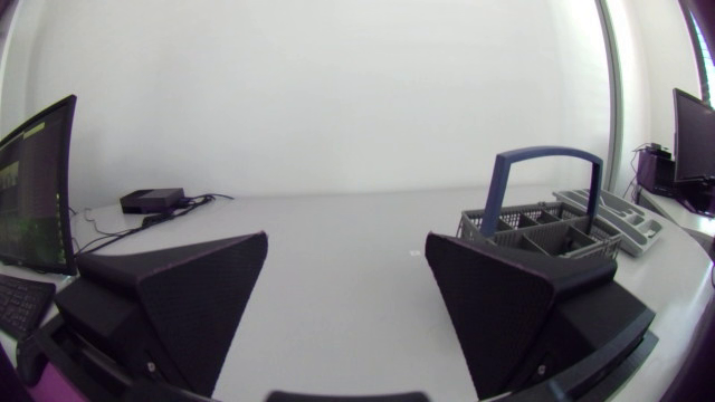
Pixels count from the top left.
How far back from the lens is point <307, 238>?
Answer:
515 mm
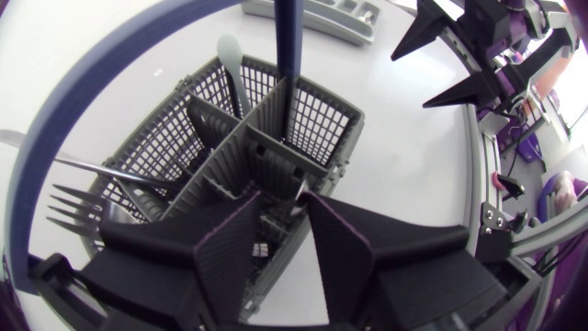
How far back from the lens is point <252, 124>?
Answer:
165 mm
